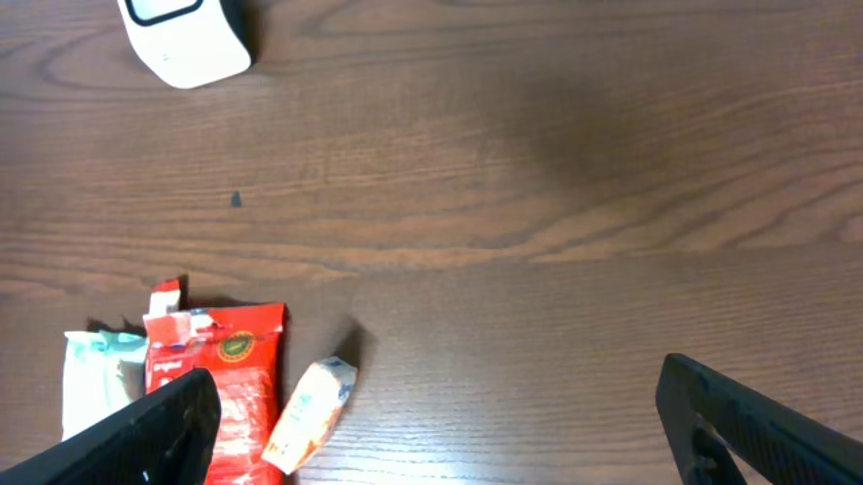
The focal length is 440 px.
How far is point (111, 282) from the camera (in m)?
0.403
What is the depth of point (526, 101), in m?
0.372
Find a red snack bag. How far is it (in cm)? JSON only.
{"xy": [217, 338], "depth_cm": 35.3}
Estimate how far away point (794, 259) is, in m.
0.317
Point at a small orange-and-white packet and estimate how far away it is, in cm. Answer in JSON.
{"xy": [325, 385], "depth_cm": 30.4}
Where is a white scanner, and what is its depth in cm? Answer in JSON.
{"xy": [186, 33], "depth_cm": 37.3}
